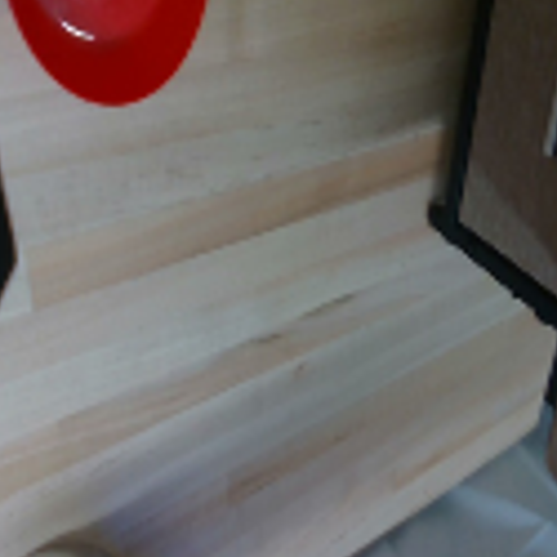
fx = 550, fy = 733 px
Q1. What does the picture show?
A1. A pale wooden surface with a shiny red, rounded object at the top left, a brown panel with a black edge on the right, and some pale grey-blue material at the bottom right.

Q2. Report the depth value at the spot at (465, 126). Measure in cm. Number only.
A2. 51.6

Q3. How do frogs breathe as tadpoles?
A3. Tadpoles breathe mainly through gills.

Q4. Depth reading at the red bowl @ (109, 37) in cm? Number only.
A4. 33.3

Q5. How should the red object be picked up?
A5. Gently, by its rim

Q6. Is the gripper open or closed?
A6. Can't tell from this view

